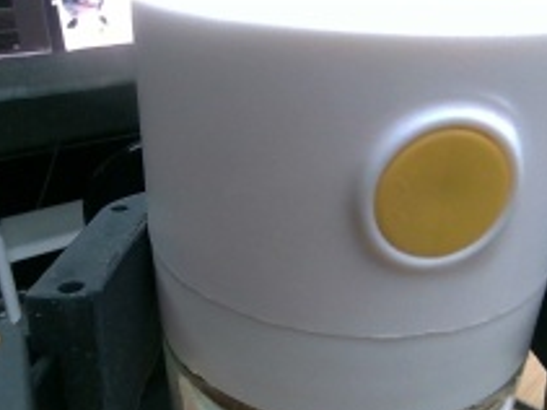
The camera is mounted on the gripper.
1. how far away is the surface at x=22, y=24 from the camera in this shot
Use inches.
61.6 in
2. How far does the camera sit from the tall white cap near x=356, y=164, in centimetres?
5.0 cm
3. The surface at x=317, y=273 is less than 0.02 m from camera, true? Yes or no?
No
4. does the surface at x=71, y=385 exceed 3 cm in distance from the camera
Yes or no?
Yes
